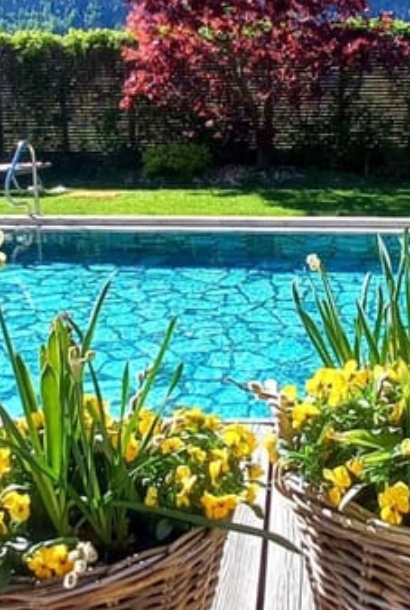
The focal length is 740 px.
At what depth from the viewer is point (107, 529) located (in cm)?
117

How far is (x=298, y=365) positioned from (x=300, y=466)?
3.65m

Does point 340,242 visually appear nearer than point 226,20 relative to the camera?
Yes

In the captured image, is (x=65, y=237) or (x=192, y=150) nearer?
(x=65, y=237)

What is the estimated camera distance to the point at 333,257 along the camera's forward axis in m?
6.75

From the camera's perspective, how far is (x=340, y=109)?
422 inches

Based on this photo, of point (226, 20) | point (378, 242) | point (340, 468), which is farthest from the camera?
point (226, 20)

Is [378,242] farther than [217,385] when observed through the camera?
No

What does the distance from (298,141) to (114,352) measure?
22.3 feet

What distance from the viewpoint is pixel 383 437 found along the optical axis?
1.08 meters

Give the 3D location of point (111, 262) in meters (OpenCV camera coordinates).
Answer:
(-0.84, -0.41, 6.86)

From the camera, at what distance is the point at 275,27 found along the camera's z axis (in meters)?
9.39

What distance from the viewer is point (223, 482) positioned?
1.19 meters

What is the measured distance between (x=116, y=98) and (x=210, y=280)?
5.91 m

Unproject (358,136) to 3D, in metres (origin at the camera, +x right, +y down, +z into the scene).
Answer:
(2.31, -2.55, 10.80)

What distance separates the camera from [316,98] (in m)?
10.6

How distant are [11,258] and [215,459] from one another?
6154 millimetres

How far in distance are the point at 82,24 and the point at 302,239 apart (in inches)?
2692

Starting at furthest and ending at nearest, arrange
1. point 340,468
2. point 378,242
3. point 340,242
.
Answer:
point 340,242, point 378,242, point 340,468

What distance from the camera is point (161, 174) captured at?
1065 cm

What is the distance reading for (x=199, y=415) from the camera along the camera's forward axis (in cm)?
132

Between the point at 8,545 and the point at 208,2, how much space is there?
9.05 metres

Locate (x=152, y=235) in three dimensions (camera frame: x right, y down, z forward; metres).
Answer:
(-0.51, -0.70, 7.31)
